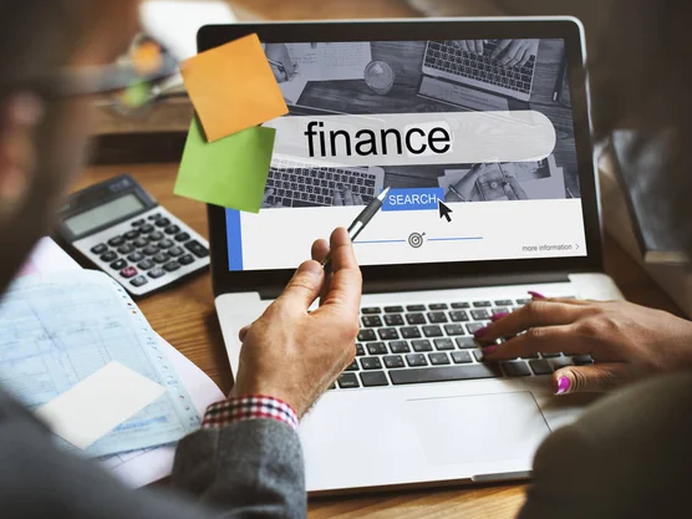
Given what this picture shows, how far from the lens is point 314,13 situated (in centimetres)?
145

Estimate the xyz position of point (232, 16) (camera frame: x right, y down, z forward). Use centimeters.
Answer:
(-18, -38, 130)

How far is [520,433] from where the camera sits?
771 mm

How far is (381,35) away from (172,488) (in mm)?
548

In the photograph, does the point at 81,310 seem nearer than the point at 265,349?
No

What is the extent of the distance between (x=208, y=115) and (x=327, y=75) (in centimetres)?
14

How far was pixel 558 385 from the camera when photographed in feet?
2.64

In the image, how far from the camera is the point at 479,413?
2.59ft

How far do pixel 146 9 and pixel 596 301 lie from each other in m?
0.78

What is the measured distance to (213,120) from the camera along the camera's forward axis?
0.91m

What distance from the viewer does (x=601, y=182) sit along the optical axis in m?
1.11

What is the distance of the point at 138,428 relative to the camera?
28.8 inches

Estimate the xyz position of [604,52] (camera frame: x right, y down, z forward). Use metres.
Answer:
(0.17, -0.13, 0.53)

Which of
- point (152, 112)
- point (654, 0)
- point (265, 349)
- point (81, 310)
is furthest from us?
point (152, 112)

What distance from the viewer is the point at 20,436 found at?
0.43 meters

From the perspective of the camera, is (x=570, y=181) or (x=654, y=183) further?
(x=570, y=181)

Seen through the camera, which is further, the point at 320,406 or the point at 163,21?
the point at 163,21

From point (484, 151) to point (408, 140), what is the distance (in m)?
0.09

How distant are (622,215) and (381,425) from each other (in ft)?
1.61

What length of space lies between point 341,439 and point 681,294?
1.57ft

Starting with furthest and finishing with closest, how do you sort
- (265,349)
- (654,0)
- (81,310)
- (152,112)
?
(152,112), (81,310), (265,349), (654,0)

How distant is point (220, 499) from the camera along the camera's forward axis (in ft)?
1.92

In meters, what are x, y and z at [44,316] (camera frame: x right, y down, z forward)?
(-0.30, 0.06, 0.84)
